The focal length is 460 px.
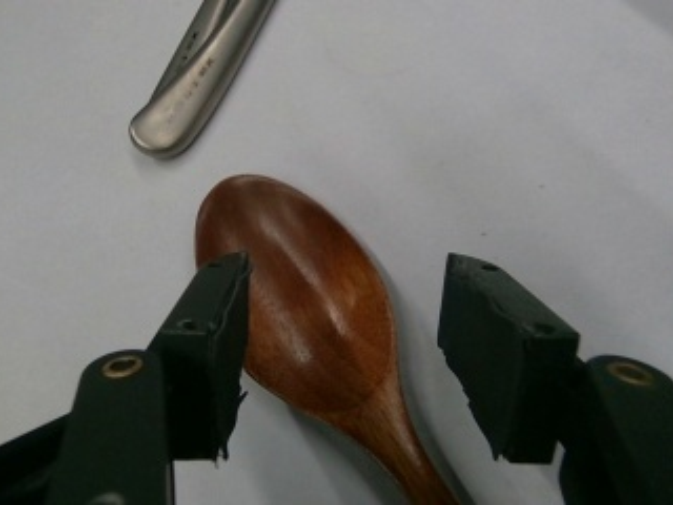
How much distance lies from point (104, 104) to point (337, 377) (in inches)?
5.09

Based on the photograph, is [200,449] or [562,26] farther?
[562,26]

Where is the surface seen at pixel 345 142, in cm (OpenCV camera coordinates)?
(0.3, -3.4, 14.2)

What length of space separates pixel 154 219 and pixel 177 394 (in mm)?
85

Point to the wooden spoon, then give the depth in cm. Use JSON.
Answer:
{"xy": [308, 306], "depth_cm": 10.9}

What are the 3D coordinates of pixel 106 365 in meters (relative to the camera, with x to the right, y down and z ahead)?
(-0.033, 0.016, 0.063)

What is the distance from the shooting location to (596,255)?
12.2 centimetres

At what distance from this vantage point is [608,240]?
12.3 centimetres

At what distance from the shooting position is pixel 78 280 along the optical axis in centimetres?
13.1

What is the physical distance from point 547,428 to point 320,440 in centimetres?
5.6

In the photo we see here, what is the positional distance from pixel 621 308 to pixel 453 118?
69mm

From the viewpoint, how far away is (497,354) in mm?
75

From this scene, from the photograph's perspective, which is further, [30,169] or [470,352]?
[30,169]

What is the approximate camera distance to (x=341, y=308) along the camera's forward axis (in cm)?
10.9

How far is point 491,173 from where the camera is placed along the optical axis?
0.134 m

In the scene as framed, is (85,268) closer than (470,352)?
No

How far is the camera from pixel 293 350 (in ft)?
0.350

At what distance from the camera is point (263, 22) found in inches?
6.57
